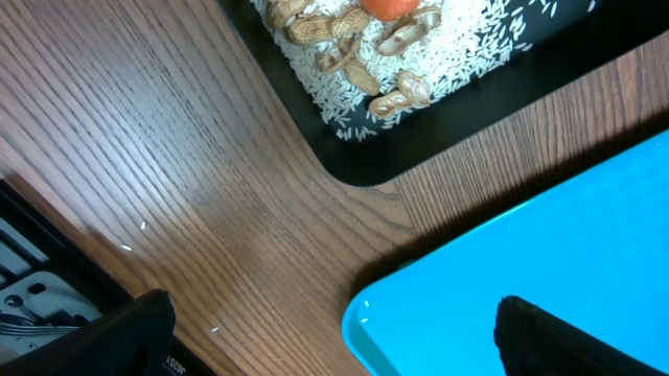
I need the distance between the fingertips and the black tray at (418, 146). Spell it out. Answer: four inches
